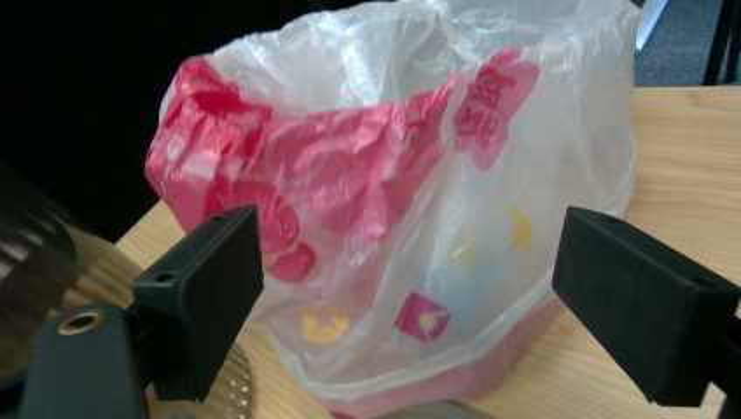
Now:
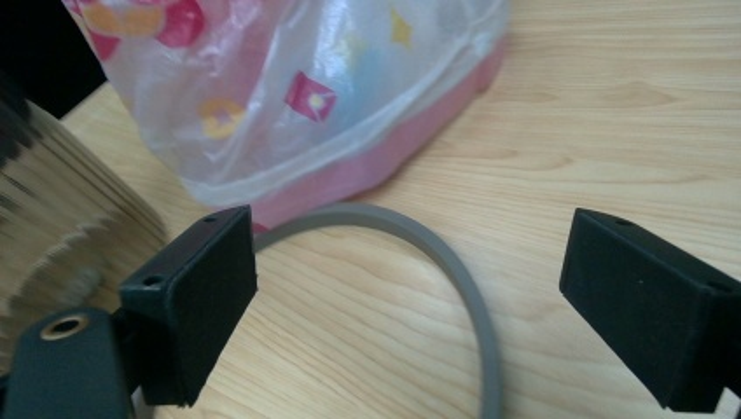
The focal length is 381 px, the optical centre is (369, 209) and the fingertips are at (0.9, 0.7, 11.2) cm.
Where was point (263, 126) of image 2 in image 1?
[368, 347]
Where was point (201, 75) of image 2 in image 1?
[308, 304]
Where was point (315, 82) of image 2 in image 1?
[427, 300]
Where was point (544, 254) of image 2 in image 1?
out of view
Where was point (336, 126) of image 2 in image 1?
[447, 341]
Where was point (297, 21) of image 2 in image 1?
[411, 245]
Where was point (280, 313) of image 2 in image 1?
out of view
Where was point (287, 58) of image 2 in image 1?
[399, 283]
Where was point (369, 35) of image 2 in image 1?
[488, 244]
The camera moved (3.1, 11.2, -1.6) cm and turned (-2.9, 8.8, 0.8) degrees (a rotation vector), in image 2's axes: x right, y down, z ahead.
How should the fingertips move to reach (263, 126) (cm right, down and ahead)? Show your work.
In image 1: (368, 347)
Lens distortion: small
Corrected for the turn = (368, 347) rotated by (2.9, -8.8, -0.8) degrees = (311, 327)
Parallax in y = 327 − 126 = 201 px
Pixels from centre = 327 − 209 = 118 px
Depth = (focal length × move down − pixels from centre × move ahead) / parallax = (381 × 11.2 − 118 × (-1.6)) / 201 = (4267.2 − (-188.8)) / 201 = 4456 / 201 = 22.2 cm
Right of the camera = (x − centre x) × depth / focal length = (263 − 369) × 22.2 / 381 = -6.2 cm
Down from the camera = (y − centre y) × depth / focal length = (126 − 209) × 22.2 / 381 = -4.8 cm
From the fingertips = (right, down, depth) − fingertips = (-6.2, -4.8, 22.2) − (0.9, 0.7, 11.2) = (-7.1, -5.5, 11.0) cm
Between the fingers? no
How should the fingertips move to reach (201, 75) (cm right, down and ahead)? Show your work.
In image 1: (308, 304)
Lens distortion: small
Corrected for the turn = (308, 304) rotated by (2.9, -8.8, -0.8) degrees = (248, 288)
Parallax in y = 288 − 75 = 213 px
Pixels from centre = 288 − 209 = 79 px
Depth = (focal length × move down − pixels from centre × move ahead) / parallax = (381 × 11.2 − 79 × (-1.6)) / 213 = (4267.2 − (-126.4)) / 213 = 4393.6 / 213 = 20.6 cm
Right of the camera = (x − centre x) × depth / focal length = (201 − 369) × 20.6 / 381 = -9.1 cm
Down from the camera = (y − centre y) × depth / focal length = (75 − 209) × 20.6 / 381 = -7.2 cm
From the fingertips = (right, down, depth) − fingertips = (-9.1, -7.2, 20.6) − (0.9, 0.7, 11.2) = (-10.0, -7.9, 9.4) cm
Between the fingers? no
